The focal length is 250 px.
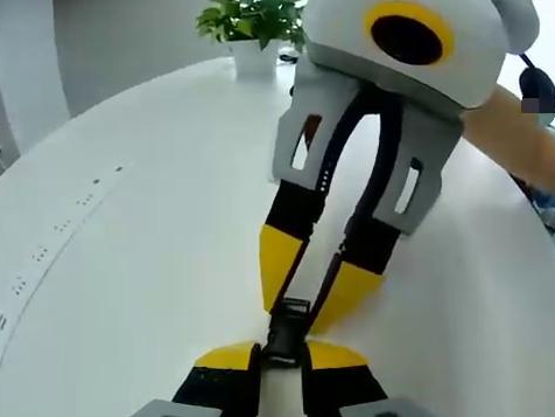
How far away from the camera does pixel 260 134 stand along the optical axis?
1.041ft

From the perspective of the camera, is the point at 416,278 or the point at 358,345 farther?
the point at 416,278

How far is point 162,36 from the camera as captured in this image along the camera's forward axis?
1.64m

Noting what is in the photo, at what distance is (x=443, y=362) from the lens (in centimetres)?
9.9

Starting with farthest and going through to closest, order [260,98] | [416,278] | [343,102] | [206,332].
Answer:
[260,98]
[416,278]
[206,332]
[343,102]

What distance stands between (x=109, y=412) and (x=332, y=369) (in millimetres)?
122

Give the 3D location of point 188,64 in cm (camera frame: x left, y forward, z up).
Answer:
(77.0, 181.1, 128.3)

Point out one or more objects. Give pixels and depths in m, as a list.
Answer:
- black buckle (287, 329): 0.115 m

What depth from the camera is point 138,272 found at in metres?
0.15

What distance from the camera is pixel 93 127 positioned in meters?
0.43

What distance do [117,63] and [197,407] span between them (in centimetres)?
283.3

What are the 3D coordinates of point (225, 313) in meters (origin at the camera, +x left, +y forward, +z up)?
(0.030, 0.129, -0.059)

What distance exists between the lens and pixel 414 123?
91 millimetres

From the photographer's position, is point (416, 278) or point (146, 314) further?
point (416, 278)

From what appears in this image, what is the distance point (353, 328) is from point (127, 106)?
69.8 centimetres

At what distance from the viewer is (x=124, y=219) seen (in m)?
0.19

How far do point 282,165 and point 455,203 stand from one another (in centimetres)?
21.5

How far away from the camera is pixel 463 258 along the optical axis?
158mm
